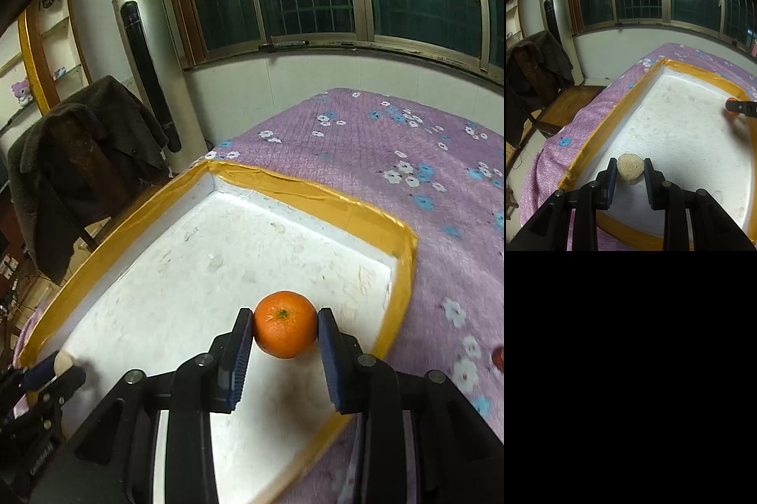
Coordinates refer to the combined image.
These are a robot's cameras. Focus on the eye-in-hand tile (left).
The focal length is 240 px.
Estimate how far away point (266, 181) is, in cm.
19.8
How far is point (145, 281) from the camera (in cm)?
18.8
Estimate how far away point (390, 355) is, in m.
0.131
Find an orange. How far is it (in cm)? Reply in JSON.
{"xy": [285, 324], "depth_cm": 10.1}
